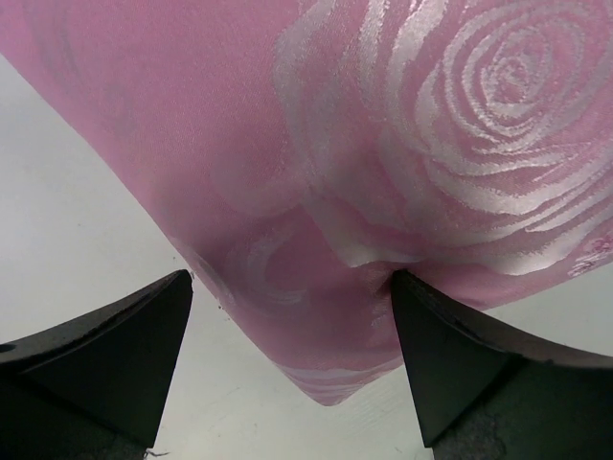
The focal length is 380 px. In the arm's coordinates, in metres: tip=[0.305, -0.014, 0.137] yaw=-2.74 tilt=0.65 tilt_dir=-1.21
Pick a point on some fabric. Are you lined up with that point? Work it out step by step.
Fabric: at (292, 177)
Spot straight below the gripper: (295, 218)
Gap right in the picture ≈ 0.001 m
Gap up in the picture ≈ 0.040 m
Picture right, in the arm's axes = (cos(yaw), sin(yaw)) = (cos(-2.74), sin(-2.74)) = (-0.920, -0.391)
Picture up, in the arm's axes = (-sin(yaw), cos(yaw)) = (0.391, -0.920)
Move = gap right × picture right + gap up × picture up = 0.001 × (-0.920, -0.391) + 0.040 × (0.391, -0.920) = (0.015, -0.037) m
Goal = tip + move = (0.305, -0.014) + (0.015, -0.037) = (0.320, -0.051) m
Length of the move = √(0.015² + (-0.037)²) = 0.040 m
Lined up (within 0.02 m)? 0.040 ≥ 0.02, so no
